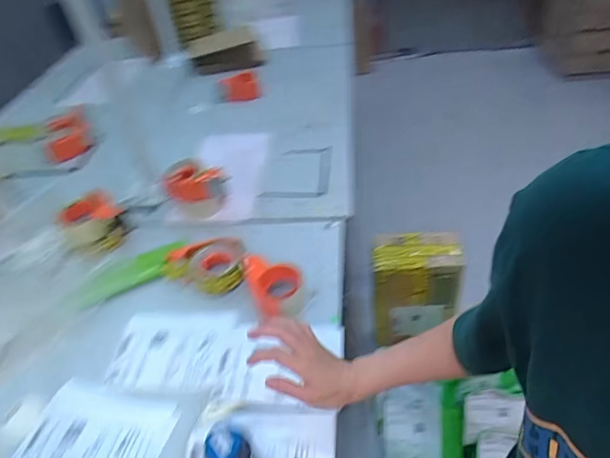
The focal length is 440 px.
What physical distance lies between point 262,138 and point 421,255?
56.2 centimetres

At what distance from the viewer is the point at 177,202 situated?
1018 mm

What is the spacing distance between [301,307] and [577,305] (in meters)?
0.618

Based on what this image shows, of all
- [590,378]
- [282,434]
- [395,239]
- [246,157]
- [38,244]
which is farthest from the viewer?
[395,239]

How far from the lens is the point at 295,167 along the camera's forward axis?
119.0cm

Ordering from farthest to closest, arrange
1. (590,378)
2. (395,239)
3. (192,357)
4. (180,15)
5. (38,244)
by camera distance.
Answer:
(180,15) → (395,239) → (38,244) → (192,357) → (590,378)

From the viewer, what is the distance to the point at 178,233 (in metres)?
1.014

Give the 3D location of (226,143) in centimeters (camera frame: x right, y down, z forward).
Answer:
(-23.4, -25.7, 133.3)

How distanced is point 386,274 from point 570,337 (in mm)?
995

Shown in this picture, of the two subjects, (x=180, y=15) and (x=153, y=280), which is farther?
(x=180, y=15)

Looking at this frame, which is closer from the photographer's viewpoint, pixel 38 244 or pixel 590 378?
pixel 590 378

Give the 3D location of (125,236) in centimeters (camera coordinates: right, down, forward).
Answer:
(-39.0, 1.6, 97.7)

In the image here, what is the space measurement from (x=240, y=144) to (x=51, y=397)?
760mm

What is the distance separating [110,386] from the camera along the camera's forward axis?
74.1 centimetres

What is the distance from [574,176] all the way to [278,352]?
384 millimetres

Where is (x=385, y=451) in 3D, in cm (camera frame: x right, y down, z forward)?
(22.9, 63.3, 124.7)

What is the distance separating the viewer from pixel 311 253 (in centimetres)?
101.2

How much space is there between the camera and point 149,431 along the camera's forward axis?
26.16 inches

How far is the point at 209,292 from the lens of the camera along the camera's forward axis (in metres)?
0.868

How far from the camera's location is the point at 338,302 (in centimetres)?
84.1

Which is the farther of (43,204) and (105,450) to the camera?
(43,204)

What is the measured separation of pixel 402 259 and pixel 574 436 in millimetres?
1019

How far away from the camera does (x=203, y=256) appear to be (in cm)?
87.2
